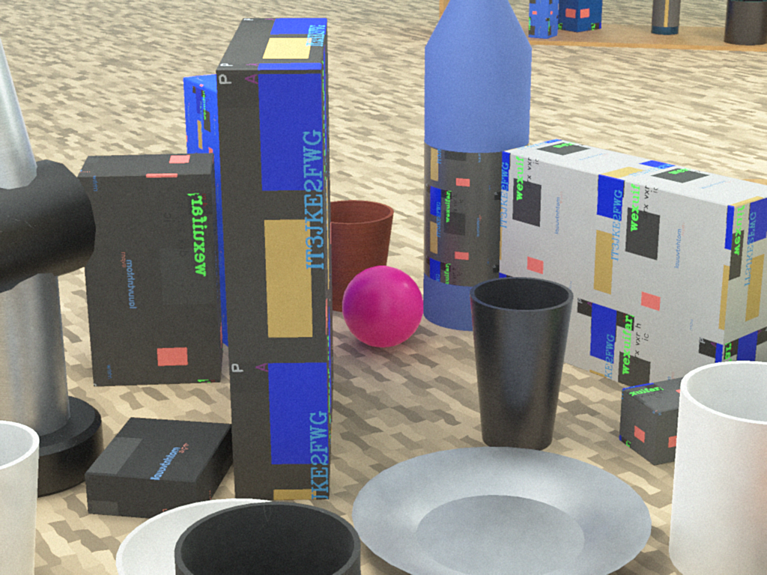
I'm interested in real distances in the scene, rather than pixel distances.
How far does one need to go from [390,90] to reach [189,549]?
1.558 meters

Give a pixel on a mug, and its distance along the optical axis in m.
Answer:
[721,472], 0.760 m

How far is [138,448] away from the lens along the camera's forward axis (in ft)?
2.936

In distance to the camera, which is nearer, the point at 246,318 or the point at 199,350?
the point at 246,318

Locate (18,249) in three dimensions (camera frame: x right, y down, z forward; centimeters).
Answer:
(-22.2, -2.3, 84.1)

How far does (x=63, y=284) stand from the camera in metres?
1.288

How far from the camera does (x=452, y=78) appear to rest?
1106 millimetres

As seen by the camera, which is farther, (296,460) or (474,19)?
(474,19)

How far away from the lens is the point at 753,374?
82.3cm

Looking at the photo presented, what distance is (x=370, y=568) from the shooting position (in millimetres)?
808

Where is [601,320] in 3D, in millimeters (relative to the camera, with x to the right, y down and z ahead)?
(168, 25, 1063)

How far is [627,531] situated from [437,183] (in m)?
0.411

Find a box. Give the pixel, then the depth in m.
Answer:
[153, 269], 1.034 m

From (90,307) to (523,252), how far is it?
0.343 m

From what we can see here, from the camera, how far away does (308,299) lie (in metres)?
0.842

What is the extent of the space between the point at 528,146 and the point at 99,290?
35.9cm

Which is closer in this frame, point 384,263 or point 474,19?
point 474,19

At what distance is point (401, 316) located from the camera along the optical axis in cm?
110.3

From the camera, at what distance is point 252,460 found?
878 mm
